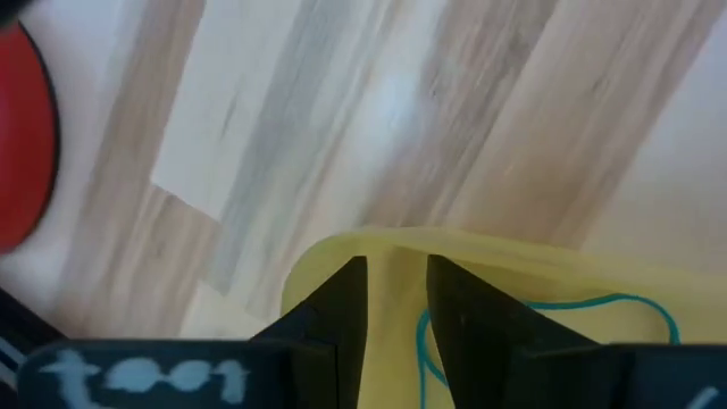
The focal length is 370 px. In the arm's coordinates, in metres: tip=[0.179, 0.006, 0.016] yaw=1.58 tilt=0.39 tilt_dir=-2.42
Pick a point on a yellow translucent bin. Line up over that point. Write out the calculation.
Yellow translucent bin: at (541, 273)
Spot straight below the gripper: (414, 254)
Offset right in the image ≈ 0.044 m
Offset up in the image ≈ -0.004 m
Image right, in the arm's axes = (cos(yaw), sin(yaw)) = (cos(1.58), sin(1.58)) = (-0.009, 1.000)
Image up, in the arm's axes = (-sin(yaw), cos(yaw)) = (-1.000, -0.009)
Move = offset right × image right + offset up × image up = 0.044 × (-0.009, 1.000) + (-0.004) × (-1.000, -0.009) = (0.004, 0.044) m
Goal = tip + move = (0.179, 0.006) + (0.004, 0.044) = (0.183, 0.050) m
Length of the move = √(0.004² + 0.044²) = 0.044 m
Lined up to begin with (within 0.02 m)? 0.044 ≥ 0.02, so no
